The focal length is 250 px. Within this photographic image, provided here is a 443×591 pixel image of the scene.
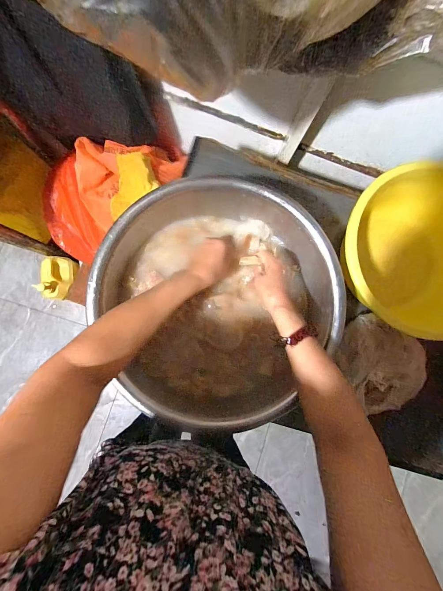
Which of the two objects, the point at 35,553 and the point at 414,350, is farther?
the point at 414,350

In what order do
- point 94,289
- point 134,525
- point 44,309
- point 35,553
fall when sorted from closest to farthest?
point 35,553 → point 134,525 → point 94,289 → point 44,309

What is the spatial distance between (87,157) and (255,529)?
3.173ft

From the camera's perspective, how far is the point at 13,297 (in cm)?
142.7

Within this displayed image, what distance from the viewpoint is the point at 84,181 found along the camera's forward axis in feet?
2.712

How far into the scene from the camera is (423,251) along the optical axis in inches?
24.51

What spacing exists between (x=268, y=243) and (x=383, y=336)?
0.328m

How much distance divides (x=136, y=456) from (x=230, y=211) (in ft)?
1.633

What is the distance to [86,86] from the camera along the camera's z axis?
27.14 inches

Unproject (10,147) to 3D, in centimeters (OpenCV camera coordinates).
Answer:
(-71.5, -50.2, 86.4)

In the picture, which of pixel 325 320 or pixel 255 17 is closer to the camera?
pixel 255 17

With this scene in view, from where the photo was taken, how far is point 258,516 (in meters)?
0.254

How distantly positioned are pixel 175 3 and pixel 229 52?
0.063 metres

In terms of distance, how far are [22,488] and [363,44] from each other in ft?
1.953

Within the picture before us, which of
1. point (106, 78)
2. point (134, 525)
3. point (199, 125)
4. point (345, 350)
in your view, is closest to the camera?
point (134, 525)

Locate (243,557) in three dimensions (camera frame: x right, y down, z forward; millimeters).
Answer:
(18, 217, 211)

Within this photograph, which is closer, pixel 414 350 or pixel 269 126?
pixel 414 350

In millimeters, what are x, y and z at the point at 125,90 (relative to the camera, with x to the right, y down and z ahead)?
(-265, -565, 703)

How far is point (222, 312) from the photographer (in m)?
0.514

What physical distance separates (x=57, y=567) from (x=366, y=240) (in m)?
0.729

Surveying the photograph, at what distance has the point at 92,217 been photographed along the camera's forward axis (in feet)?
2.922

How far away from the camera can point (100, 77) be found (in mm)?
672

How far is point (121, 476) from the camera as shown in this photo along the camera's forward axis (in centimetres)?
25.5
